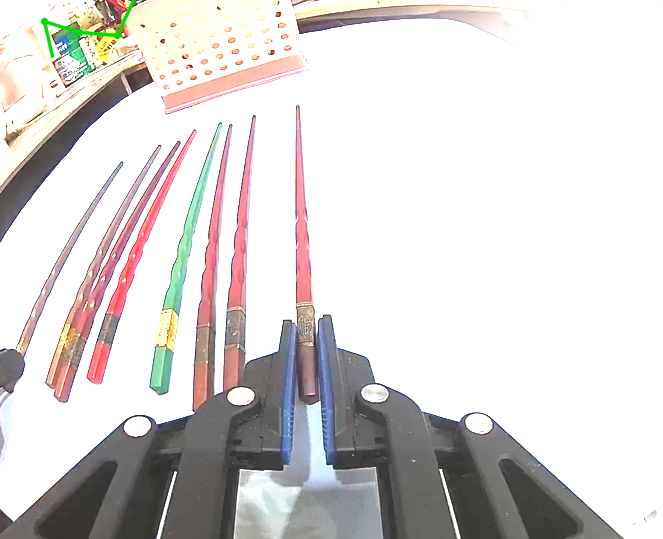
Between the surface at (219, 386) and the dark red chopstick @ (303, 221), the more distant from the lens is the dark red chopstick @ (303, 221).
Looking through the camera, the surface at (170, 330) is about 14 centimeters away.
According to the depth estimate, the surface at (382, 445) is 6 centimeters from the camera.
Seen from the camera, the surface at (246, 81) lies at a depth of 33 centimeters.
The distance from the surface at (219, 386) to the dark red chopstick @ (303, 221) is 9 centimeters.
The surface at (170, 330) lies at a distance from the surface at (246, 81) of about 31 centimeters.
